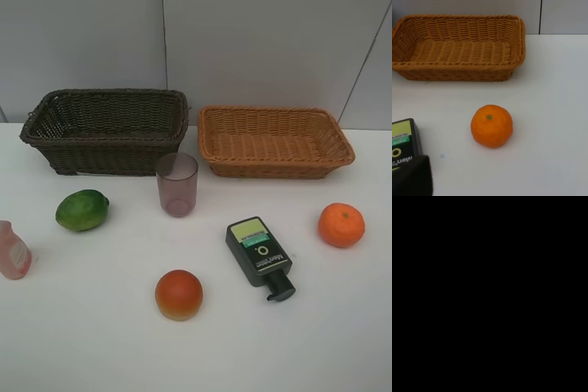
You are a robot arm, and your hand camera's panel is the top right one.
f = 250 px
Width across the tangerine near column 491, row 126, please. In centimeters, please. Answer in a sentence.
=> The physical width of the tangerine near column 491, row 126 comes out to 7.1 cm.
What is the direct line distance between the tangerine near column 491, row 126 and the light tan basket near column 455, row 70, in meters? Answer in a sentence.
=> The distance of the tangerine near column 491, row 126 from the light tan basket near column 455, row 70 is about 0.169 m.
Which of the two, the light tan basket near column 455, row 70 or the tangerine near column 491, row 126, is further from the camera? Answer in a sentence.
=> Ranking the light tan basket near column 455, row 70 and the tangerine near column 491, row 126 by depth, the farther comes out as the light tan basket.
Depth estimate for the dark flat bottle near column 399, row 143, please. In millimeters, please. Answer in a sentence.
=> The dark flat bottle near column 399, row 143 appears at a camera distance of 404 mm.
